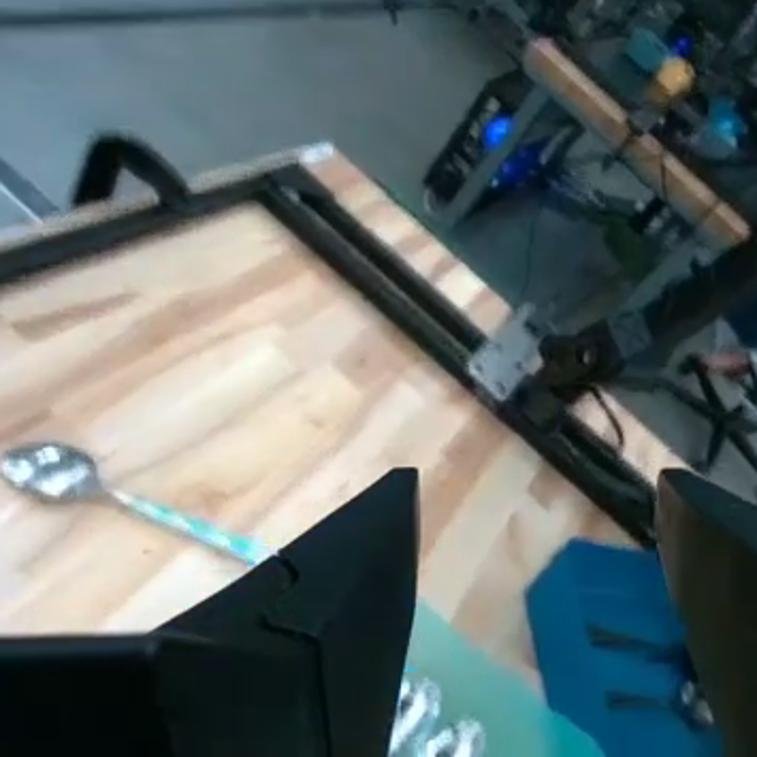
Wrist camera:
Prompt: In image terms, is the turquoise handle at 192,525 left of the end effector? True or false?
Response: True.

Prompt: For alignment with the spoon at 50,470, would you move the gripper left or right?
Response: Left.

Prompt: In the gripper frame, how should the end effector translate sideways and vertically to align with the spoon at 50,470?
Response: 273 mm left, 140 mm down.

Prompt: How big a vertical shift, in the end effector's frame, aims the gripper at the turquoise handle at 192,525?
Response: 189 mm down.

